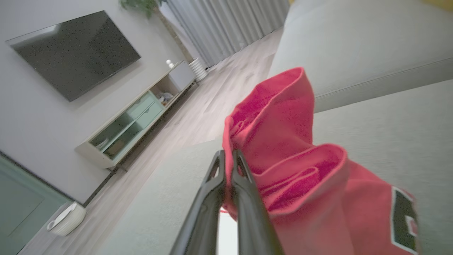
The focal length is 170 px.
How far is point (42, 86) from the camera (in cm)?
162.8
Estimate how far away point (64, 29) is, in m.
1.798
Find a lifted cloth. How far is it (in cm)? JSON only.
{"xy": [280, 128], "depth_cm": 12.2}
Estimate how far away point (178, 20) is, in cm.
345.8
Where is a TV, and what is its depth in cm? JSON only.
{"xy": [74, 52], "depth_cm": 183.9}
